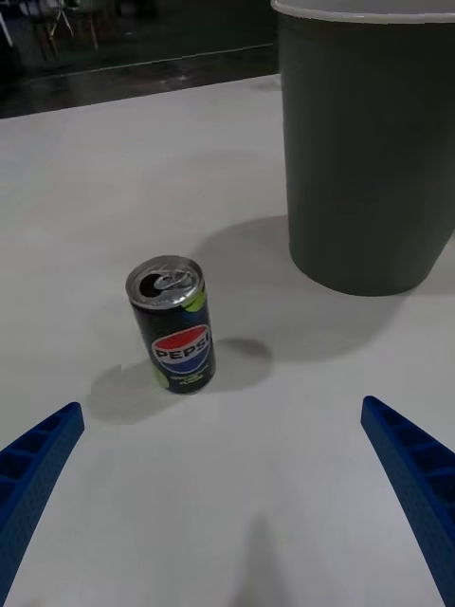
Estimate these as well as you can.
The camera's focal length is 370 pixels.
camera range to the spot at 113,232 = 0.473 meters.
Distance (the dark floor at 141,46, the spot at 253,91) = 3.873 meters.
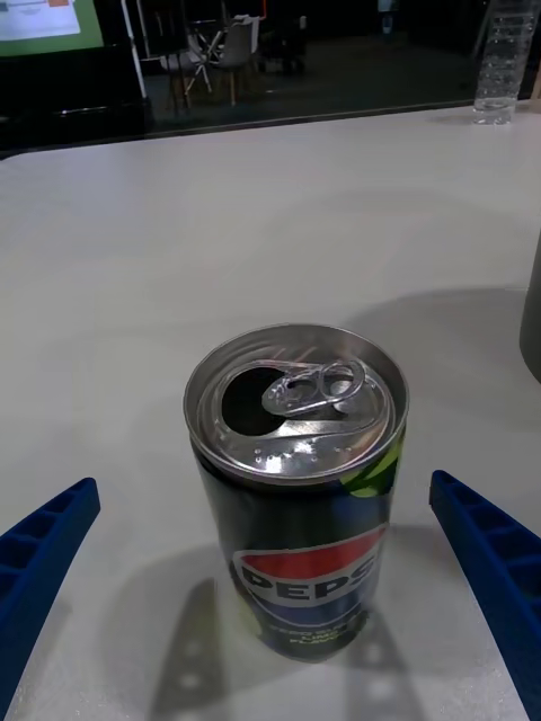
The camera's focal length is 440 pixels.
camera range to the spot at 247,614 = 0.148 meters.
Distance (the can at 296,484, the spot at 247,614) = 0.086 meters.
